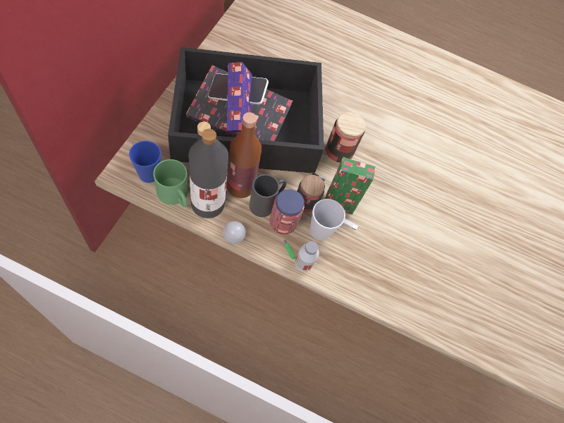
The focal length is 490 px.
- Does the bottle at (208, 175) fall at a range of less than 63cm from the camera? True or false?
- false
- How far away does the jar at (311, 191) sit from the point where this was shot in cm?
- 125cm
- How far is the box at (237, 96) from the surface at (68, 8) in cm?
- 42cm
- The surface at (399, 86) or the box at (237, 96): which one is farther away from the camera?
- the surface at (399, 86)
- I'm trying to tell which is farther from the camera, the surface at (159, 299) or the surface at (448, 254).
- the surface at (159, 299)
- Given the surface at (193, 167) and the surface at (41, 230), return the one farther from the camera.
- the surface at (41, 230)
- Quick one: the surface at (219, 119) nearer the lens than the surface at (68, 8)? True or false?
- false
- Give an estimate of the distance between the surface at (219, 119) and the bottle at (208, 175). Measure in cm.
- 31cm
